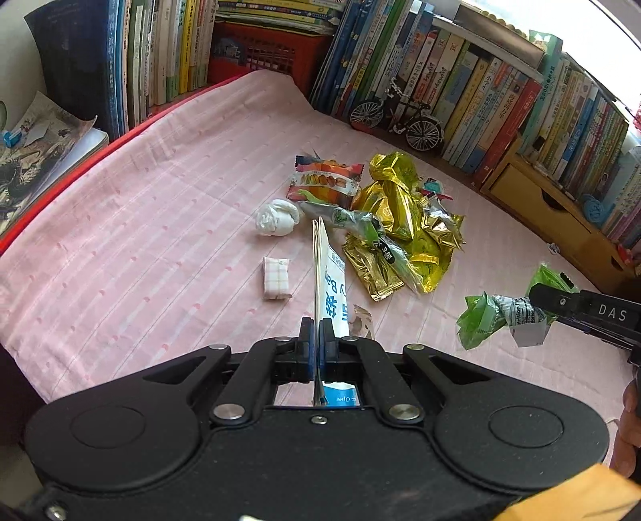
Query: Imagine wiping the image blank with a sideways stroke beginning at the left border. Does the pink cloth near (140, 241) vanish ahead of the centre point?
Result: yes
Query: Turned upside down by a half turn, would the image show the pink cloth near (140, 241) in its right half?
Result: yes
